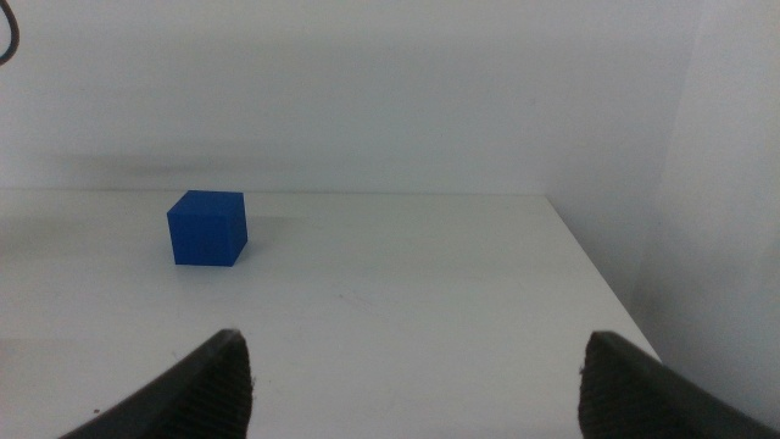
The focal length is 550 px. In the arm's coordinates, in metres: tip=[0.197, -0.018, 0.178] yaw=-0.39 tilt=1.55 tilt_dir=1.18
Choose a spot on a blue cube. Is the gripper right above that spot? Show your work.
Blue cube: pixel (209, 228)
Going straight down, the gripper lands: below the image
Error right in the image ~ -0.162 m
Error up in the image ~ 0.343 m
Image right, in the arm's axes = (cos(yaw), sin(yaw)) = (cos(-0.39), sin(-0.39)) = (0.925, -0.380)
Image up, in the arm's axes = (-sin(yaw), cos(yaw)) = (0.380, 0.925)
Move = error right * image right + error up * image up = -0.162 * (0.925, -0.380) + 0.343 * (0.380, 0.925) = (-0.020, 0.379) m
New position = tip + move = (0.197, -0.018) + (-0.020, 0.379) = (0.177, 0.361) m
Length of the move = sqrt((-0.020)**2 + 0.379**2) = 0.380 m
Lined up (within 0.02 m)? 0.380 >= 0.02, so no
